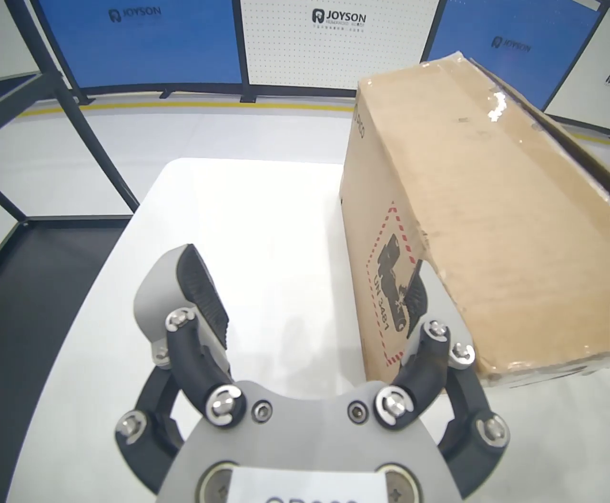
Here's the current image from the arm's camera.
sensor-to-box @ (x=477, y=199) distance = 13.6 centimeters
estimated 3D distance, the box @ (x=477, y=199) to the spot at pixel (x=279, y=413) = 15.4 centimeters
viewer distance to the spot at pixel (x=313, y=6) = 151.1 centimeters
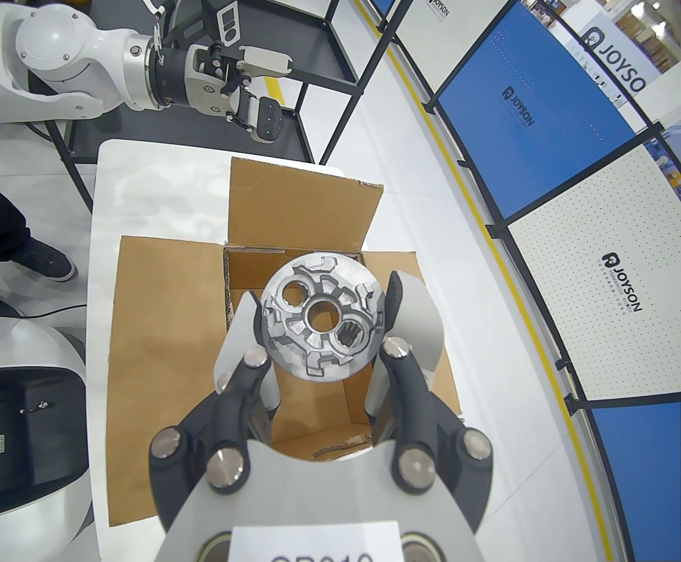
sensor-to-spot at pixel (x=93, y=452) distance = 34.1 centimeters
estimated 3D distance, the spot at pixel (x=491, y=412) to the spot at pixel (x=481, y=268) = 98.3 centimeters
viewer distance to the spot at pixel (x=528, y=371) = 168.4 centimeters
